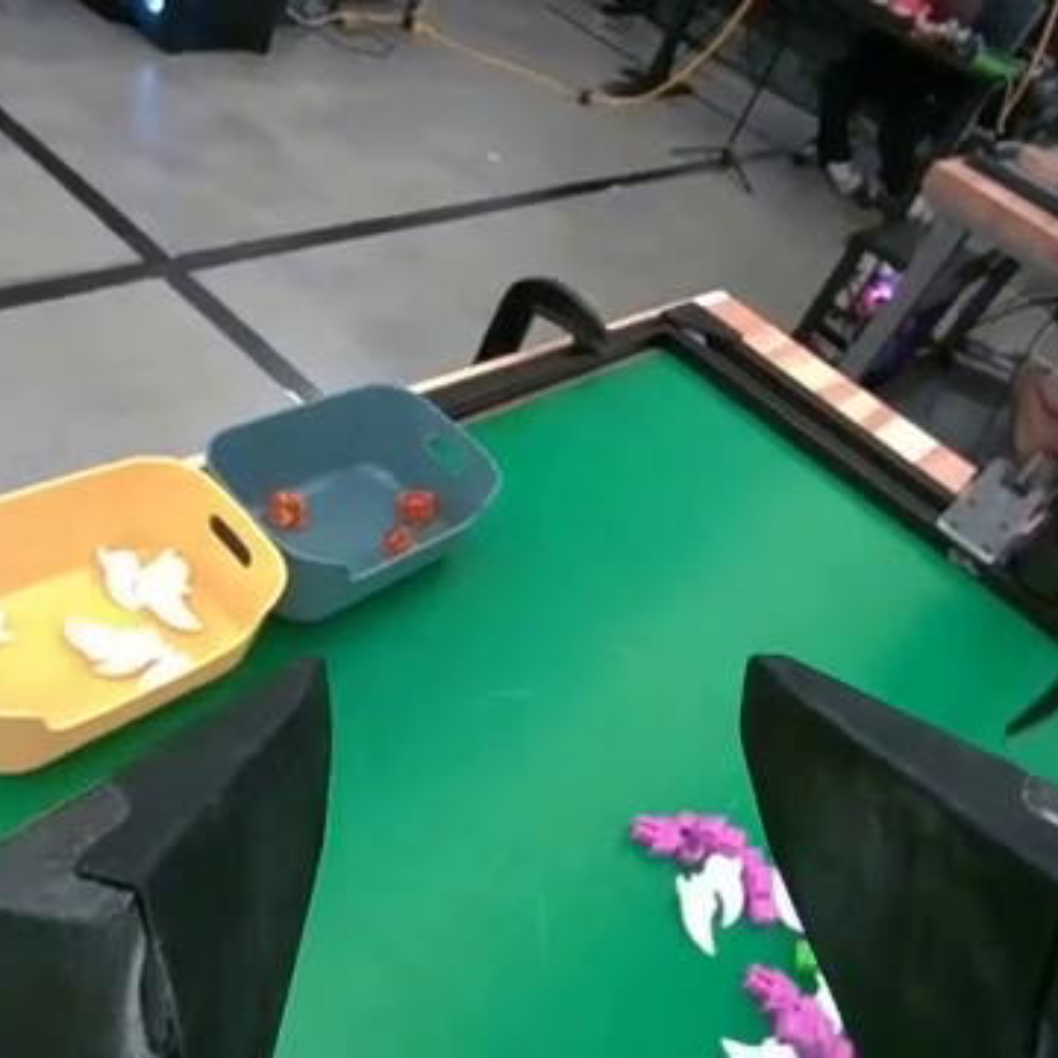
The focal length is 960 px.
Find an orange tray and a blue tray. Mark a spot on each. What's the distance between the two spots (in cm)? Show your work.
Orange tray: pixel (1, 562), depth: about 41.2 cm
Blue tray: pixel (360, 445), depth: about 55.9 cm
Offset across the image: about 15.6 cm
Depth offset = 55.9 - 41.2 = 14.7 cm
Distance = sqrt(offset across the image^2 + depth offset^2) = sqrt(15.6^2 + 14.7^2) = 21.4 cm
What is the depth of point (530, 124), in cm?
330.6
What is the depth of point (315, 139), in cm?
262.7
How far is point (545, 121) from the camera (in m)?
3.38
